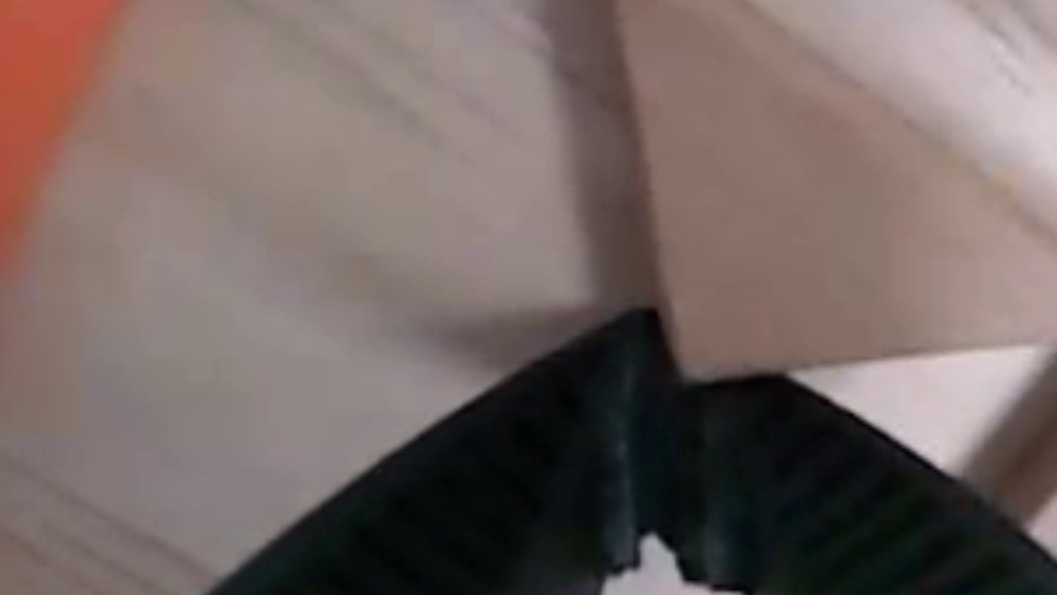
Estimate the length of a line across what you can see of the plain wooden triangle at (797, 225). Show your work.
Real size: about 2.4 cm
Edges: (692, 373), (886, 103)
Size in pixels = sqrt((886 - 692)^2 + (373 - 103)^2) = 332 px
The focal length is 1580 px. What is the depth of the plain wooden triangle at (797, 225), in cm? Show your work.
Distance from the camera = focal length * real size / size in pixels = 1580 * 2.4 / 332 = 11.4 cm
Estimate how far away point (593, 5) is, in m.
0.118
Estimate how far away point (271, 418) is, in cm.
13.1
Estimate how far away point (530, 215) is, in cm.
12.5
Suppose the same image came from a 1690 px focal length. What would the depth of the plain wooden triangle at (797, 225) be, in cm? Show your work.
Distance from the camera = focal length * real size / size in pixels = 1690 * 2.4 / 332 = 12.2 cm
